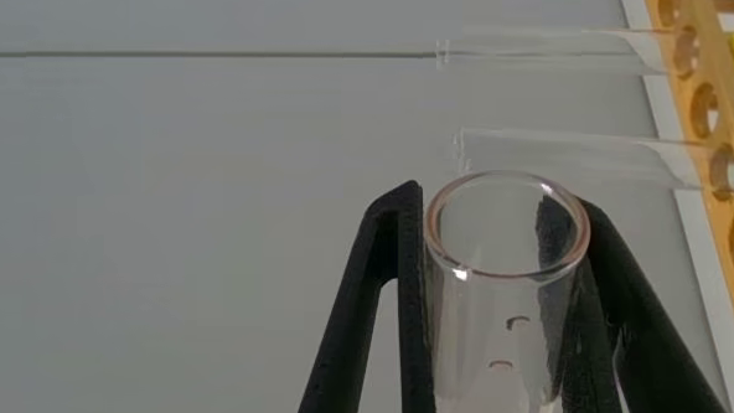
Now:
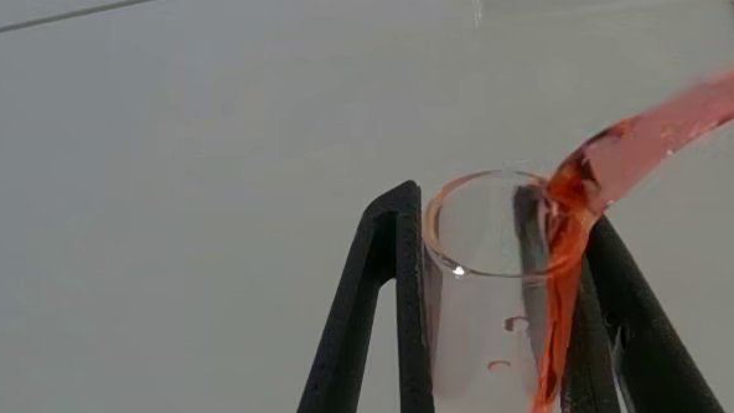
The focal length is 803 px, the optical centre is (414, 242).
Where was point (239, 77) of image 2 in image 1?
[187, 153]
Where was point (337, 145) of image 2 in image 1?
[274, 239]
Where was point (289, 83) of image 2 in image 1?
[236, 169]
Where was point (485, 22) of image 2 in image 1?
[437, 147]
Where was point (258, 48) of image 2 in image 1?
[211, 129]
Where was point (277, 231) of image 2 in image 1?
[198, 315]
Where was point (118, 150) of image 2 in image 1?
[46, 203]
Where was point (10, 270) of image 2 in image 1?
out of view
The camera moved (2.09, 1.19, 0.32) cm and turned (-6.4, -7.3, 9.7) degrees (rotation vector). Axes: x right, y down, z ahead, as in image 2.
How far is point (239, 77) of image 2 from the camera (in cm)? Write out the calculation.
Match in image 1: (187, 153)
Lens distortion: small
Without the rotation = (187, 153) rotated by (6.4, 7.3, -9.7) degrees = (272, 96)
Disparity in x = 272 − 239 = 33 px
Pixels from centre = 272 − 414 = -142 px
Depth = (focal length × move right − pixels from centre × move ahead) / disparity = (803 × 2.09 − (-142) × 0.32) / 33 = (1678.27 − (-45.44)) / 33 = 1723.71 / 33 = 52.2 cm
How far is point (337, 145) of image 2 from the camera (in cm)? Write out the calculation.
Match in image 1: (274, 239)
Lens distortion: small
Without the rotation = (274, 239) rotated by (6.4, 7.3, -9.7) degrees = (371, 165)
Disparity in x = 371 − 337 = 34 px
Pixels from centre = 371 − 414 = -43 px
Depth = (focal length × move right − pixels from centre × move ahead) / disparity = (803 × 2.09 − (-43) × 0.32) / 34 = (1678.27 − (-13.76)) / 34 = 1692.03 / 34 = 49.8 cm
